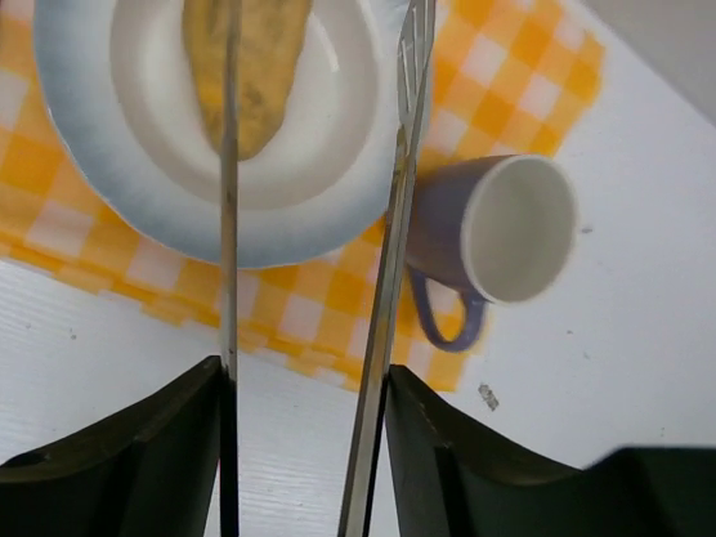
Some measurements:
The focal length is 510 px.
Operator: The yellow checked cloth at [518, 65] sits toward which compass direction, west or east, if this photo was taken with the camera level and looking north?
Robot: east
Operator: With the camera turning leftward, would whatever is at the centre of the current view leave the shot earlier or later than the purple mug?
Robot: later
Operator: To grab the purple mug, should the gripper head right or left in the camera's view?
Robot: right
